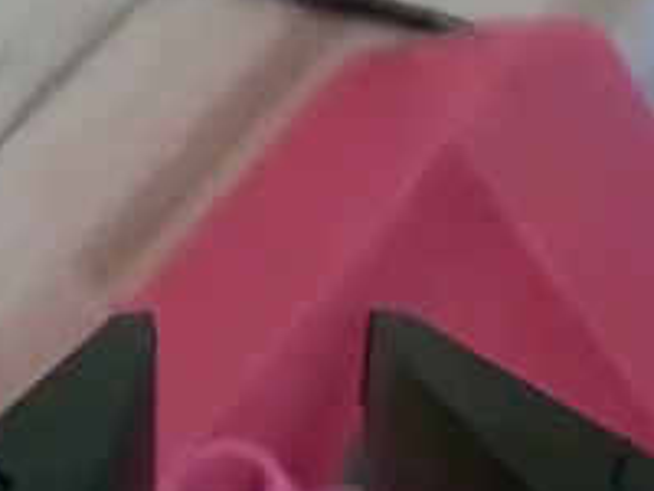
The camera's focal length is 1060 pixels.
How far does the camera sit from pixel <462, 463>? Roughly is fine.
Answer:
8 cm
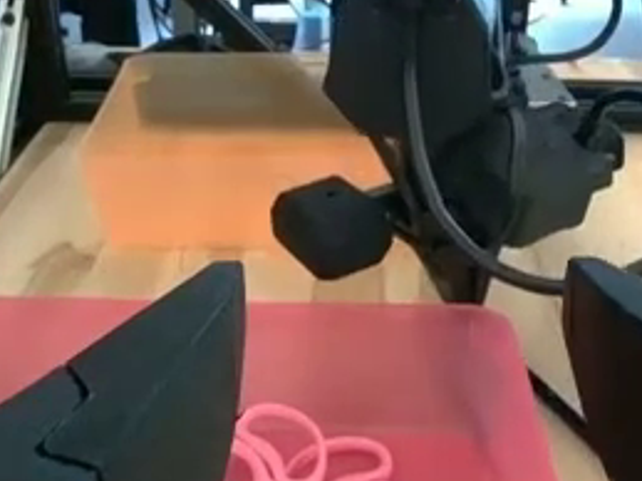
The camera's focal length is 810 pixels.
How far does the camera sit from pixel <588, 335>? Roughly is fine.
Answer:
10 cm
